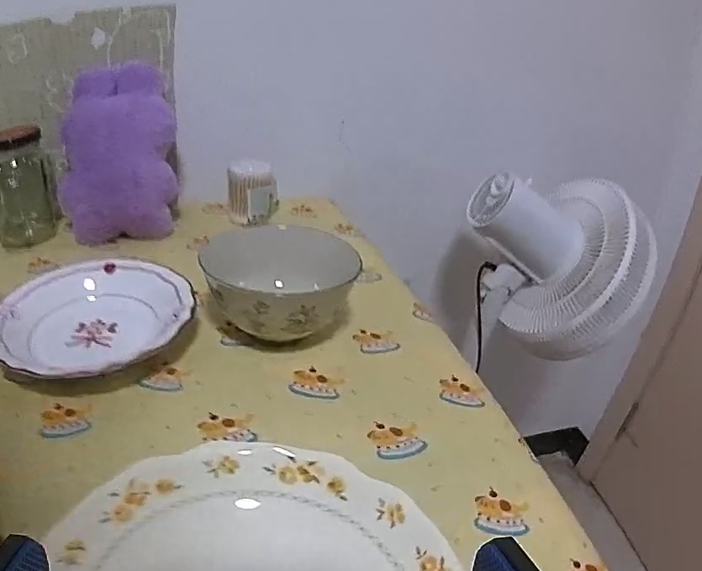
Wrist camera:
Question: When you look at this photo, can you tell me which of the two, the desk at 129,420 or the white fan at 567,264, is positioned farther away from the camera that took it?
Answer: The white fan.

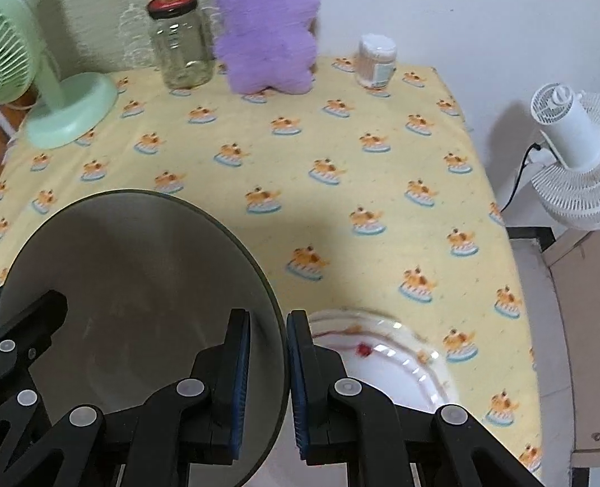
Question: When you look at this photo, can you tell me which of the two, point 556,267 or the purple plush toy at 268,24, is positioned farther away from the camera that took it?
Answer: Point 556,267.

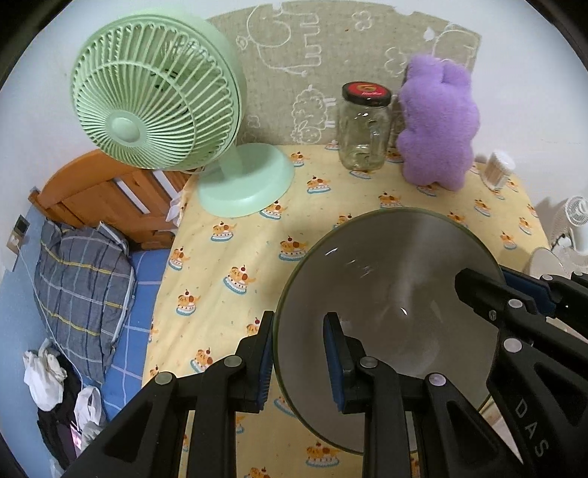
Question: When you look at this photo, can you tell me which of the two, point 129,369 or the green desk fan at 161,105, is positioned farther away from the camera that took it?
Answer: Point 129,369.

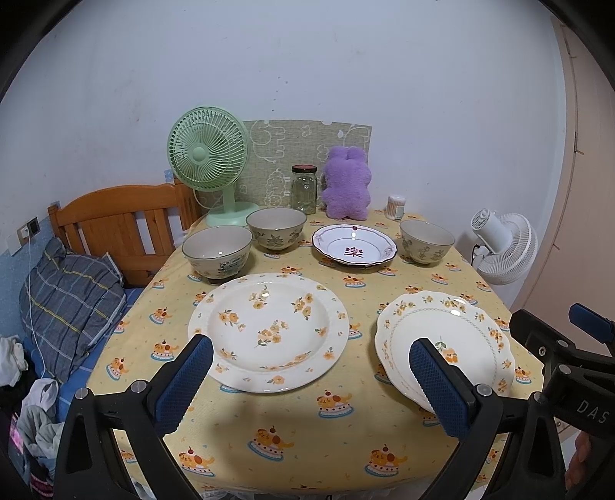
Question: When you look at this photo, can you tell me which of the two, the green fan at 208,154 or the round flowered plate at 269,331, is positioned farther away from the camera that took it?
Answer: The green fan.

